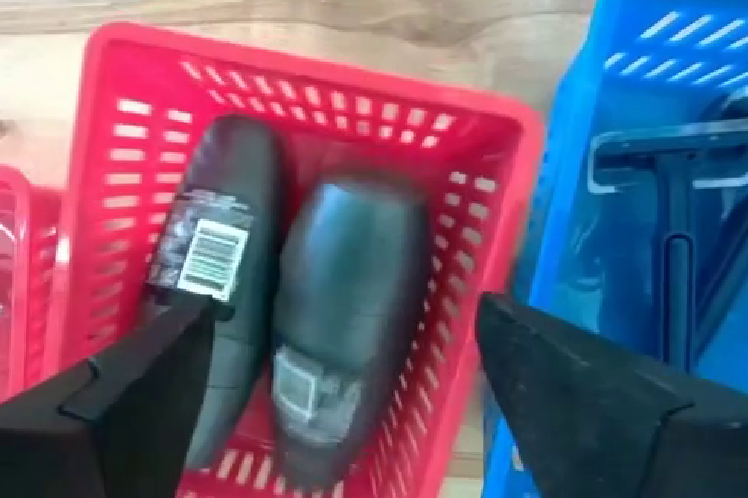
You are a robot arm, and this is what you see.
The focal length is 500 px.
The dark grey bottle @ column 358, row 244 — depth in millimetres? 135 mm
Does the direction the gripper faces take it within 50 mm of the blue basket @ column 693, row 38? (yes/no) no
Would moving the gripper 20 mm in its pointing direction leave it still before the blue basket? (yes/no) yes
To line the hand up with the dark grey bottle @ column 358, row 244, how far left or right, and how far up or down in millimetres? 3 mm right, then 7 mm up
